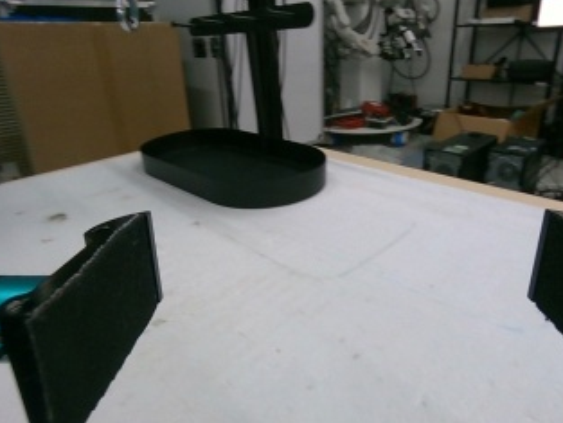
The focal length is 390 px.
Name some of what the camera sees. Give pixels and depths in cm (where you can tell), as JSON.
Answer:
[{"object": "tray", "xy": [231, 179]}, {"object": "crossbar", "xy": [259, 20], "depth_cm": 45.3}]

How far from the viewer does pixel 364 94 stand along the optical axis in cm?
305.7

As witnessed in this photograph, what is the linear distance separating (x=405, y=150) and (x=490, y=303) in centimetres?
263.6

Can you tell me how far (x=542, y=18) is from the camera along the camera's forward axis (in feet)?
4.463

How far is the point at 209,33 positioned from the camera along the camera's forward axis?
0.533 m

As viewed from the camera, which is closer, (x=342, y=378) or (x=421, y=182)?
(x=342, y=378)

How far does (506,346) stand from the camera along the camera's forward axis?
21.5 centimetres

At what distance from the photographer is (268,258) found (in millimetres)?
320

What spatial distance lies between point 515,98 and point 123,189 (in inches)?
118.16

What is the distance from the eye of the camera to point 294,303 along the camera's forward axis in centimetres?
26.5

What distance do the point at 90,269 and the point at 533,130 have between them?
9.308ft

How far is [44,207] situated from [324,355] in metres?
0.382

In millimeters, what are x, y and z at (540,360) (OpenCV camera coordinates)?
(141, 81, 204)

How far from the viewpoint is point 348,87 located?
3090 mm

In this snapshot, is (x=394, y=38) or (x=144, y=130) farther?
(x=394, y=38)

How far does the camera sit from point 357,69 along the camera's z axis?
2973mm

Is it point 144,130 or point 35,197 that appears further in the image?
point 144,130

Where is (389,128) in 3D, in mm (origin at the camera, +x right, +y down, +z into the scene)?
(808, -617, 2874)
